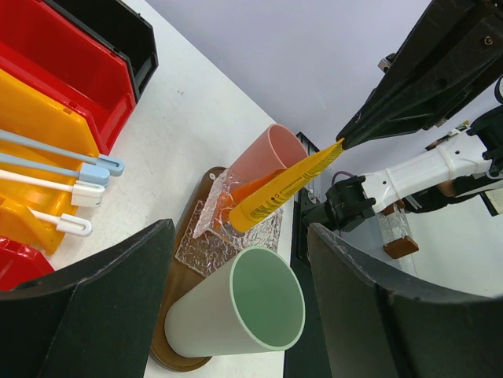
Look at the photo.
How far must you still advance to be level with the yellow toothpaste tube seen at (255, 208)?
about 10.5 centimeters
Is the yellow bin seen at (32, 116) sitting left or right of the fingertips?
left
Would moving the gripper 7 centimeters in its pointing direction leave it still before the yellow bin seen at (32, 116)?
yes
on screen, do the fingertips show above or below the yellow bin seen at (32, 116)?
below
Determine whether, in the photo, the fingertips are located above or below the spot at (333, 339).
above
